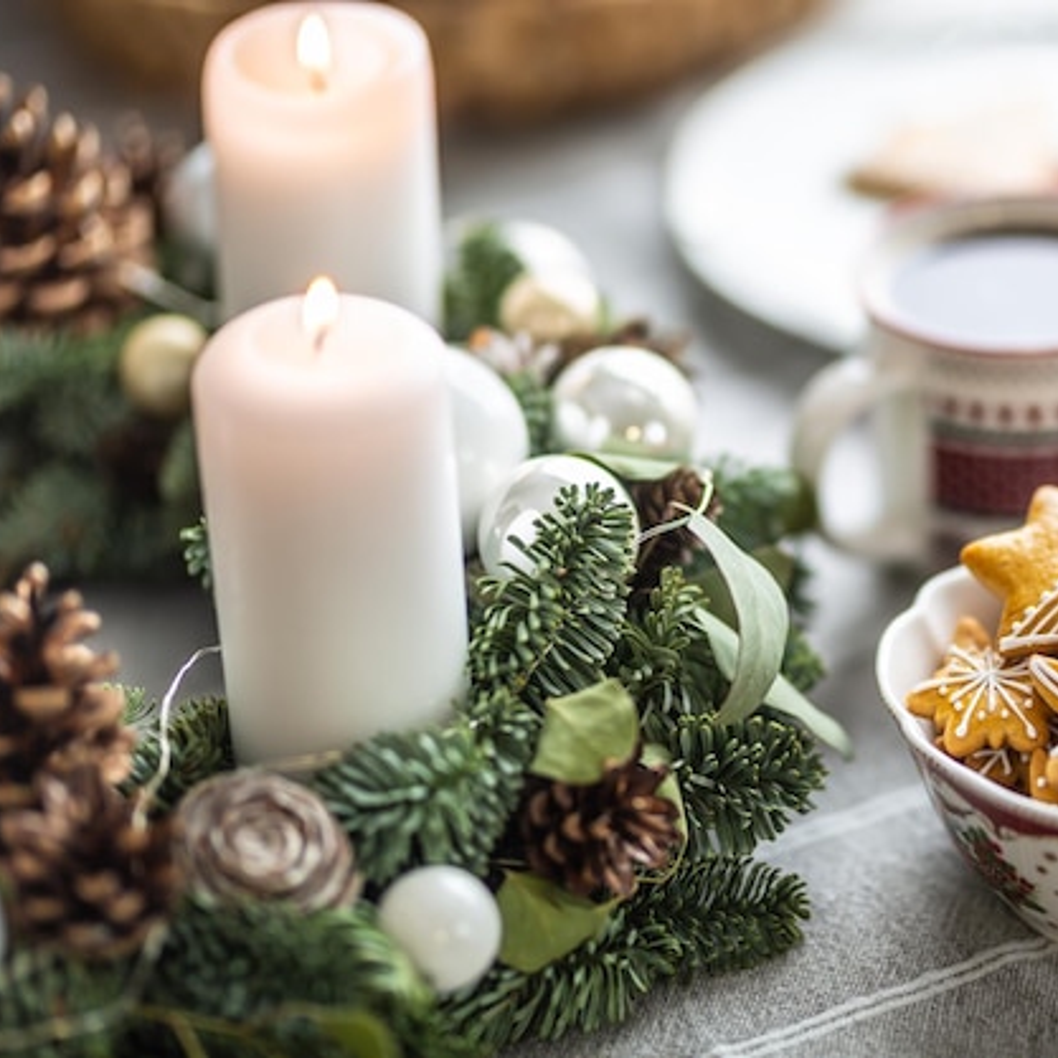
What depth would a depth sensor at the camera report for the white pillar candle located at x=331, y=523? 73.8 cm
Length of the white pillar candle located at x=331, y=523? 10.4 cm
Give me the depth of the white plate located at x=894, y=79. 124.2 cm
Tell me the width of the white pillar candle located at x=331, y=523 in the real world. 5.6 cm
